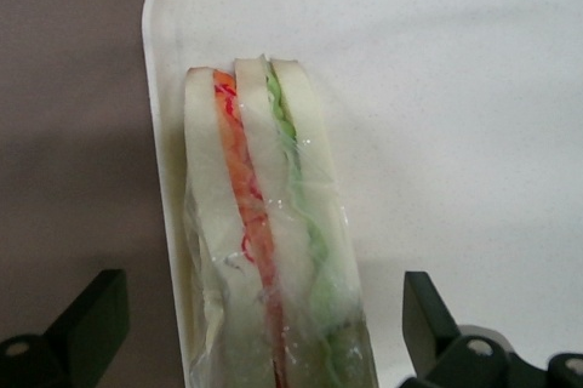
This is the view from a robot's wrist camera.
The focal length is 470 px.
1. Please say whether the cream tray seen at x=495, y=73 lies to the right of the robot's hand. Yes or no?
yes
2. You're looking through the wrist camera. How would you move to aim straight at the sandwich seen at x=270, y=244? (in cm) Tell me briefly.
0.2 cm right and 2.0 cm up in the gripper frame.
3. What depth does the camera see the cream tray seen at x=495, y=73 at? (in cm) Tell me briefly.
Roughly 19.8 cm from the viewpoint.
4. If I'm looking through this camera, how far away is the sandwich seen at x=270, y=244? (in cm) Tell me briefly.
Roughly 14.2 cm from the viewpoint.
